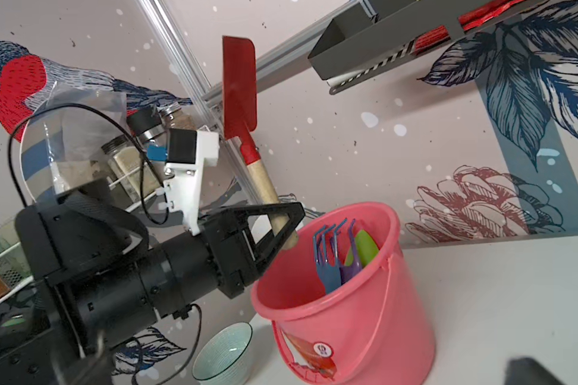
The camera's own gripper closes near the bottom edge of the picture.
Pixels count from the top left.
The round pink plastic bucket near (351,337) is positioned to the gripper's right.
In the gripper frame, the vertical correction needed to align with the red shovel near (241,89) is 3.8 cm down.
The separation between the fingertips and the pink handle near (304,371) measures 44.1 cm.
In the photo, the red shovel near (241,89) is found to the left of the gripper.
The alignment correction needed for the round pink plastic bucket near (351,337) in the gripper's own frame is 4.5 cm to the right and 27.8 cm down.
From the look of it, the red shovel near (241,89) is 39.0 cm from the camera.
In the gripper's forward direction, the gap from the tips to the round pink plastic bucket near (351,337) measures 24.2 cm.
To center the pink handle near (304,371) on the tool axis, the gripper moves 0.8 cm to the left and 35.6 cm down.
